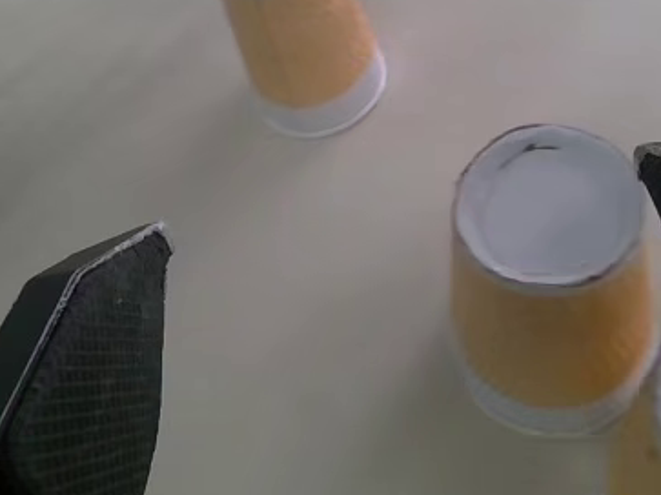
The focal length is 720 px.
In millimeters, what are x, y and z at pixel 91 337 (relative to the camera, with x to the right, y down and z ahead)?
(-26, 10, 79)

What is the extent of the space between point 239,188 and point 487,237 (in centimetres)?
16.4

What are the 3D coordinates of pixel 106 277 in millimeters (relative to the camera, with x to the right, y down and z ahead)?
(-26, 3, 85)

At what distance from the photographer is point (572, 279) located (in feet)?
0.59

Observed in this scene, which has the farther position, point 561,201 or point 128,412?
point 561,201

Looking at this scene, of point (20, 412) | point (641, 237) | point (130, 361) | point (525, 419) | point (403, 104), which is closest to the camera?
point (20, 412)

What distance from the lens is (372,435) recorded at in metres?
0.26

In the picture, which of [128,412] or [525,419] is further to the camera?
[525,419]

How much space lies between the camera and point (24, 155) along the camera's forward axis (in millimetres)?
375

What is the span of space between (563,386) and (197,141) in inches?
8.40

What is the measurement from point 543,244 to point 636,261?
0.081ft

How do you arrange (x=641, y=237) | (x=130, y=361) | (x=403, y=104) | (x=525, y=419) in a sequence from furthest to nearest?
1. (x=403, y=104)
2. (x=525, y=419)
3. (x=641, y=237)
4. (x=130, y=361)

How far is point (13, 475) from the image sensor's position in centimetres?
6.4

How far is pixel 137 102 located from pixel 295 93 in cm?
10.4

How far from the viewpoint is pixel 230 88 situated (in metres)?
0.37

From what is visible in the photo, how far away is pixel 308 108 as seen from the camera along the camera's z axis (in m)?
0.33

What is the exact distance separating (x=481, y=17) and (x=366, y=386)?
0.21 metres

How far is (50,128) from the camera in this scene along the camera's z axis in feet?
1.25

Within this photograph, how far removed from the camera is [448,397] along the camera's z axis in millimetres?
257

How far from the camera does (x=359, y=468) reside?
0.820 ft

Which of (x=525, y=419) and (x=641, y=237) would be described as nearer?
(x=641, y=237)

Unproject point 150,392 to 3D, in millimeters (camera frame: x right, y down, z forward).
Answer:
(-22, 18, 92)

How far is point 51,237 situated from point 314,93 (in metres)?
0.14
